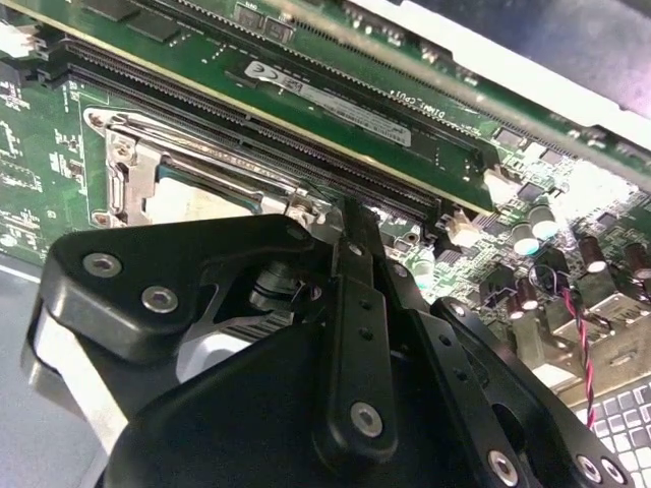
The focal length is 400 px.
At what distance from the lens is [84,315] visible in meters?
0.069

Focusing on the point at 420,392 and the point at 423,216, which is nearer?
the point at 420,392

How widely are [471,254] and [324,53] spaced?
9.5 cm

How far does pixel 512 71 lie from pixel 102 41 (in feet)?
0.296

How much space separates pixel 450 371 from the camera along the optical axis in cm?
8.4

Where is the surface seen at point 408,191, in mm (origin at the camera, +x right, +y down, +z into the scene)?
(30, -17, 142)

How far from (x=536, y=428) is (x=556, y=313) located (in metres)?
0.089

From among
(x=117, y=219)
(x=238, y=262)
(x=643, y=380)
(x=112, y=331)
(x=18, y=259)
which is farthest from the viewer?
(x=18, y=259)

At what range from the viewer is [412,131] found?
11.9 cm

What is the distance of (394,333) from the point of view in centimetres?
10.7

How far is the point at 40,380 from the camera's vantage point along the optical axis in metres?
0.081

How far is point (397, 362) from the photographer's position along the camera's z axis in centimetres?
9.3

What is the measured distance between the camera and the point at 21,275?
222 mm

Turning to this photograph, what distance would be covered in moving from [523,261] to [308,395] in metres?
0.121

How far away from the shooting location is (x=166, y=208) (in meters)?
0.165

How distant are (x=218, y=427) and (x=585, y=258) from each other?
138 mm

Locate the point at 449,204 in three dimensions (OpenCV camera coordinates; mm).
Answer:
(42, -12, 135)

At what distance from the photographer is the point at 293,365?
0.078 metres

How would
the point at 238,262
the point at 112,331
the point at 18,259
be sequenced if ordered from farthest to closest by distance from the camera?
the point at 18,259 > the point at 238,262 > the point at 112,331

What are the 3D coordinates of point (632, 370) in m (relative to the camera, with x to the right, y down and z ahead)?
(0.110, 0.046, 0.142)

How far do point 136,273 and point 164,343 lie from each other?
1.5 centimetres

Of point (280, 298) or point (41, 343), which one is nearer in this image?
point (41, 343)

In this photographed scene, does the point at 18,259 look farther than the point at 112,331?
Yes
